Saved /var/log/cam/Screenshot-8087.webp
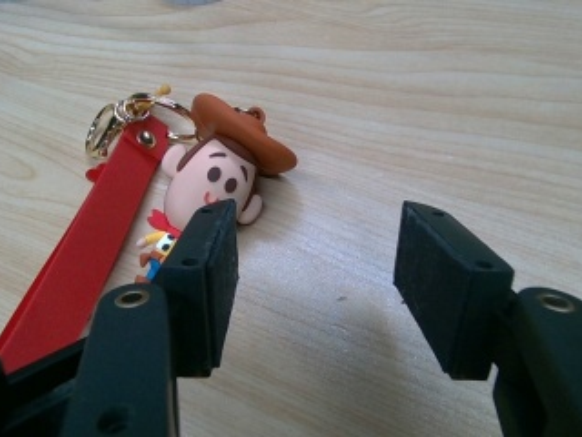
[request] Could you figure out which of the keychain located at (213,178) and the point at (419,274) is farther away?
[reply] The keychain located at (213,178).
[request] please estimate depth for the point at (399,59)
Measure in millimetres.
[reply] About 186 mm.
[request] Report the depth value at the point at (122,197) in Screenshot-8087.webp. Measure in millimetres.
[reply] About 140 mm.
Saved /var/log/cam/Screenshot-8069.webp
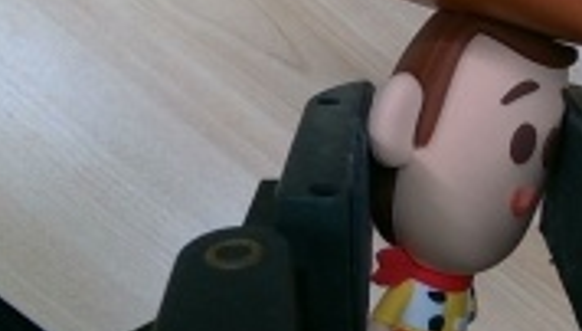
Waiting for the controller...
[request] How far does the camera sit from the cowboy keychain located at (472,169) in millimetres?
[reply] About 89 mm.
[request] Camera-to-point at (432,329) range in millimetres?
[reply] About 95 mm.
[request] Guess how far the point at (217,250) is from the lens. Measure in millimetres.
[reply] About 75 mm.
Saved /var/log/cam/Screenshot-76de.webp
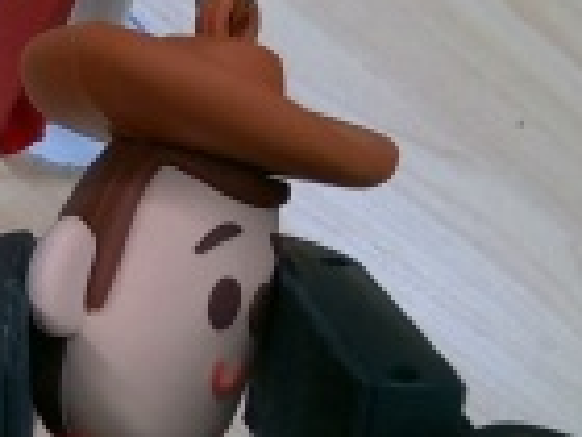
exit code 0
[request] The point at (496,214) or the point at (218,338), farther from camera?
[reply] The point at (496,214).
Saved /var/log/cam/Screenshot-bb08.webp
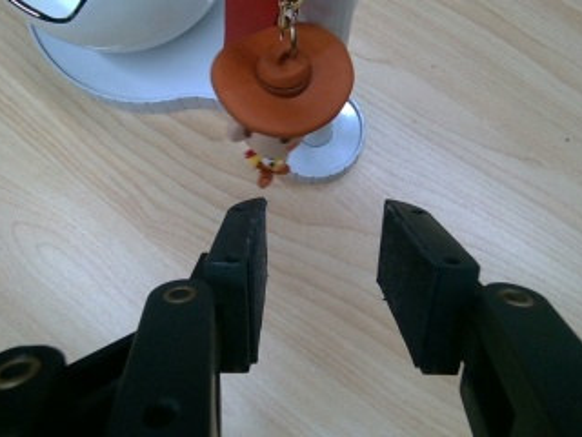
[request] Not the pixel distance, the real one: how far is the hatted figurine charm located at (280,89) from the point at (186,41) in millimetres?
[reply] About 165 mm.
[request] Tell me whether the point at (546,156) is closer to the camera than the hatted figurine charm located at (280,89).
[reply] No.
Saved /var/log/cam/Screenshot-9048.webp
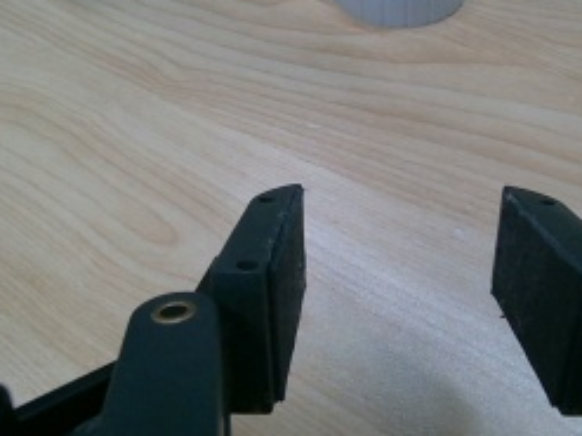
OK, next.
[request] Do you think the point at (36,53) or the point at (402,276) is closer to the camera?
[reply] The point at (402,276).
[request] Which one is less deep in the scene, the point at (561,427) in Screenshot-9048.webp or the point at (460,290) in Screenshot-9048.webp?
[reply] The point at (561,427) in Screenshot-9048.webp.
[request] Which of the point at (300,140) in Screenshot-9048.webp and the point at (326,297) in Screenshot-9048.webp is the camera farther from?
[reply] The point at (300,140) in Screenshot-9048.webp.
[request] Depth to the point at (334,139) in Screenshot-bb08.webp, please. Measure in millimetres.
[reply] About 233 mm.
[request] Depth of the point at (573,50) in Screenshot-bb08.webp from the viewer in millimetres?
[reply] About 253 mm.
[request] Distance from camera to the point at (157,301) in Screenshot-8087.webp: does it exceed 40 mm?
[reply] Yes.
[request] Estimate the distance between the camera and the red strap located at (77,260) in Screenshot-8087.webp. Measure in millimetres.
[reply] About 123 mm.
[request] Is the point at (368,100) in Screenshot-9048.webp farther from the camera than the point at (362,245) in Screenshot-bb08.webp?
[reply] No.
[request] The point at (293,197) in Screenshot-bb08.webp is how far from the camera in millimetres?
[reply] About 243 mm.
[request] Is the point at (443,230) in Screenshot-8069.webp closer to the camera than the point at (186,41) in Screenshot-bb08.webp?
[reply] Yes.
